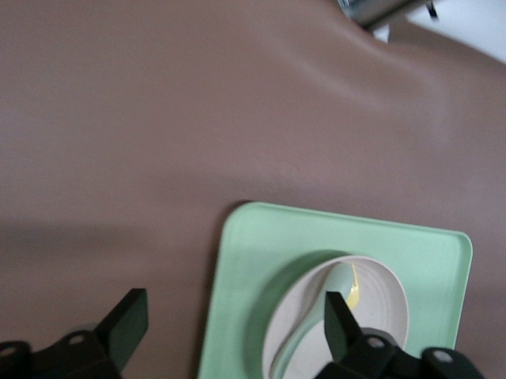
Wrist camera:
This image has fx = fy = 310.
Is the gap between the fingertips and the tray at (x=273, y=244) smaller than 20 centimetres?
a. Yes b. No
a.
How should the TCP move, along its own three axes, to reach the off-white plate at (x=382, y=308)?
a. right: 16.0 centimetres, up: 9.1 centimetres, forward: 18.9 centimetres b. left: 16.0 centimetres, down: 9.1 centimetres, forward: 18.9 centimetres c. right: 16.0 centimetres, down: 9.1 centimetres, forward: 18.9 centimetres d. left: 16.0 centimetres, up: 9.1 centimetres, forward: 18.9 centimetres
c.
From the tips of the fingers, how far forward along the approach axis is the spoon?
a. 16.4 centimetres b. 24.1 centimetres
a.
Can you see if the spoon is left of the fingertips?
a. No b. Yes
a.
